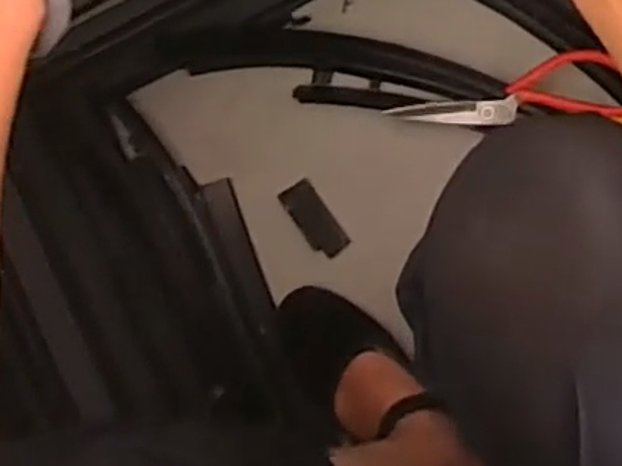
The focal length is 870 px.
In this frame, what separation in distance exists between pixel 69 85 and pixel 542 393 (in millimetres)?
658

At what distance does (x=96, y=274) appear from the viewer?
77.2 centimetres

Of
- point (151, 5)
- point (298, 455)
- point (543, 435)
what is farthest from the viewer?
point (151, 5)

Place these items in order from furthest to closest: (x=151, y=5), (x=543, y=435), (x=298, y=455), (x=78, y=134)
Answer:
(x=78, y=134)
(x=151, y=5)
(x=298, y=455)
(x=543, y=435)

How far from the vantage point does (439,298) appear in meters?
0.343

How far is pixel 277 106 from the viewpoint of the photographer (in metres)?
0.781

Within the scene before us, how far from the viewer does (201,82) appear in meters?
0.783

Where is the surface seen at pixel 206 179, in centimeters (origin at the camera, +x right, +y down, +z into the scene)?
(-9.6, -5.0, 79.7)

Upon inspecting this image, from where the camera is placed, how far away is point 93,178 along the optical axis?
82.4 cm

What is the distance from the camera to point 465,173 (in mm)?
341

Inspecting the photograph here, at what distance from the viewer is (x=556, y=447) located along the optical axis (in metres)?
0.322

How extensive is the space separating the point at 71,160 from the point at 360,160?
277mm

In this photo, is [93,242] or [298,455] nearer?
[298,455]

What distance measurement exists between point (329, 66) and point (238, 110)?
9.2 centimetres

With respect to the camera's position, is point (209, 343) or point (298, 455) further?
point (209, 343)

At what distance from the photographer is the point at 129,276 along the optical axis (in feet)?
2.565

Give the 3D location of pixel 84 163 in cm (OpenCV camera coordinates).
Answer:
(-21.5, -6.7, 83.1)

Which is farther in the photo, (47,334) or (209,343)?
(209,343)

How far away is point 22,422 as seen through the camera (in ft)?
1.977

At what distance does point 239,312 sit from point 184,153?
0.513ft

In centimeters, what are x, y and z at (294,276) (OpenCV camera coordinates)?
(-1.5, 3.8, 79.8)

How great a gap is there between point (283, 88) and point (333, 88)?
0.159ft

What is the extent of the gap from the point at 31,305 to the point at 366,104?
0.322 meters
